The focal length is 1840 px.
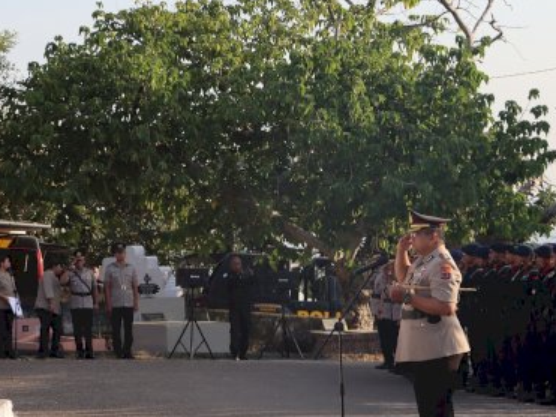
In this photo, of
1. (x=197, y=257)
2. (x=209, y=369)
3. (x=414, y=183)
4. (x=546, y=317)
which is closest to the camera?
(x=546, y=317)

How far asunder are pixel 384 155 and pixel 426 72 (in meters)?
2.58

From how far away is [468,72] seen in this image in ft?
126

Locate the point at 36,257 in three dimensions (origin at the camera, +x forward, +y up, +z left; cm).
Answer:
(3512, -93, 460)

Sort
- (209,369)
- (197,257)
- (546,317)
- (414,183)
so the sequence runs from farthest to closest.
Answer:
(197,257)
(414,183)
(209,369)
(546,317)

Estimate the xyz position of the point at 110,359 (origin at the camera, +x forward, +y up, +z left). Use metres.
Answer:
(31.22, -2.56, 2.85)

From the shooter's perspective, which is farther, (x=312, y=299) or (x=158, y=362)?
(x=312, y=299)

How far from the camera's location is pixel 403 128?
37012mm

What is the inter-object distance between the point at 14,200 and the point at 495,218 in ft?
33.5

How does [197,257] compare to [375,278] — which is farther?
[197,257]

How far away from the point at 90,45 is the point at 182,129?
2672 mm

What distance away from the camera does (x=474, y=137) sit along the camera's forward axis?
3737 cm

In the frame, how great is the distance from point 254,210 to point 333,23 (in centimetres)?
649

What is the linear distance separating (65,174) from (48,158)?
0.48 metres

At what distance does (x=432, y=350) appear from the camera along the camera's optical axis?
42.1 ft

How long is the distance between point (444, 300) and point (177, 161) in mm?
25817

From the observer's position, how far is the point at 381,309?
26842mm

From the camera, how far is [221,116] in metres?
37.5

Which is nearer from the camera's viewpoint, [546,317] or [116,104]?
[546,317]

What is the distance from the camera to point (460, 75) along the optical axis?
38364mm

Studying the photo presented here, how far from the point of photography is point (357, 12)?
43068 millimetres

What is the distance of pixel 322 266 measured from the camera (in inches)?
1467

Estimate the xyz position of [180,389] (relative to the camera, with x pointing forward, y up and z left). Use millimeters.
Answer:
(22977, -2258, 1218)
